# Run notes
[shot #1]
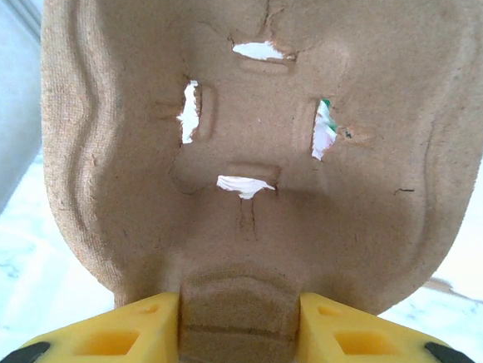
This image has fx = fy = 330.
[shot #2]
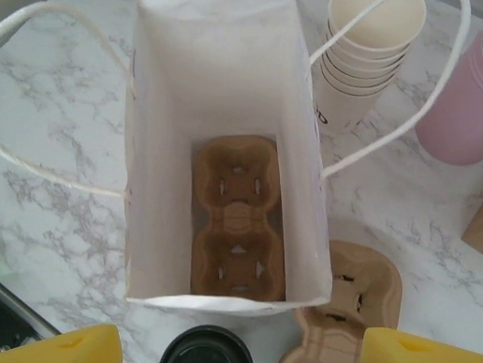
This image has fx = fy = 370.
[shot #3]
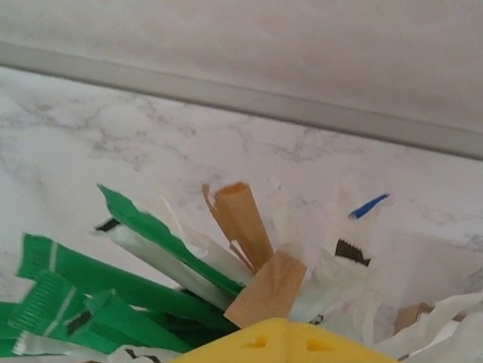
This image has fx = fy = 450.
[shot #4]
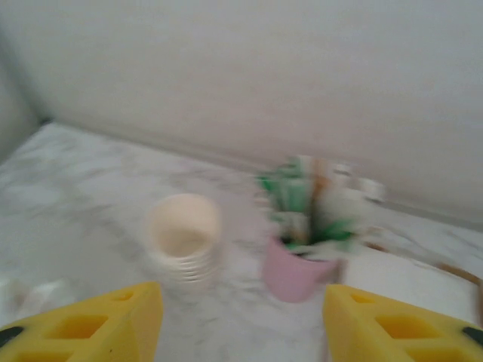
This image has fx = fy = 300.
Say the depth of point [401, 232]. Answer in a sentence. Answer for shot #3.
It's 32.9cm away.
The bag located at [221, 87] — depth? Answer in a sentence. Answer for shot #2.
I'd say 35.4cm.
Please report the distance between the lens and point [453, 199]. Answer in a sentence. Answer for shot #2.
Point [453, 199] sits about 47.6cm away.
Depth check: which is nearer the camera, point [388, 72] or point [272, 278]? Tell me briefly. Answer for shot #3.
Point [272, 278].
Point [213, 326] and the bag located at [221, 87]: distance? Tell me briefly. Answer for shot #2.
Around 22.3cm, point to point.
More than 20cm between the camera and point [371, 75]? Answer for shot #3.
yes
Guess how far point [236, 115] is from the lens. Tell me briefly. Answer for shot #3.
37.7cm from the camera.
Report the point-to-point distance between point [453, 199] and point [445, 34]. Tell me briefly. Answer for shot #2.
About 26.2cm, straight-line.
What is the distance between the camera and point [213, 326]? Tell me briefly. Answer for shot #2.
Approximately 33.0cm.
